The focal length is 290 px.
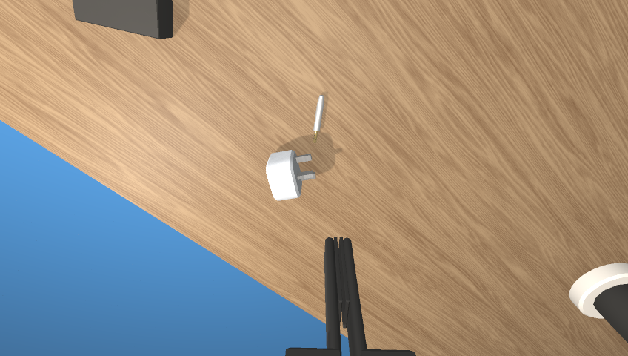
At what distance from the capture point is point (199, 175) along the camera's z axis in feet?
1.081

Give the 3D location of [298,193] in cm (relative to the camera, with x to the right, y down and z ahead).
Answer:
(-1.5, 1.5, 29.0)

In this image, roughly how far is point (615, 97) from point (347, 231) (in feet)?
0.993

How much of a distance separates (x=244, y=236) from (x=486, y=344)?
436 mm

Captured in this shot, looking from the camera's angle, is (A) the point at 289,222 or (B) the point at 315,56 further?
(A) the point at 289,222

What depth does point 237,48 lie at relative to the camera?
26.4 cm

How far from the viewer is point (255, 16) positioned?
0.252 m

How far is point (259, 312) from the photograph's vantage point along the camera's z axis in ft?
5.459

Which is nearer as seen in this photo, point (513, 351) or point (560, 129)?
point (560, 129)

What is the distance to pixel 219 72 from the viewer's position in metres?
0.275

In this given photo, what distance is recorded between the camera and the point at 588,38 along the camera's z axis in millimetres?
255

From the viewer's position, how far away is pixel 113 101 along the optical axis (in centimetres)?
29.0

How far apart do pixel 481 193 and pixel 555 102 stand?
0.113 metres

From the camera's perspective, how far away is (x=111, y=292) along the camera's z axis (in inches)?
63.11

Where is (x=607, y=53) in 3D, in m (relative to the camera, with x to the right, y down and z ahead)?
(0.266, -0.113, 0.261)

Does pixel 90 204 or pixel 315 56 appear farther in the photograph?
pixel 90 204

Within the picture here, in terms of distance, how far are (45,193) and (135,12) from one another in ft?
4.972
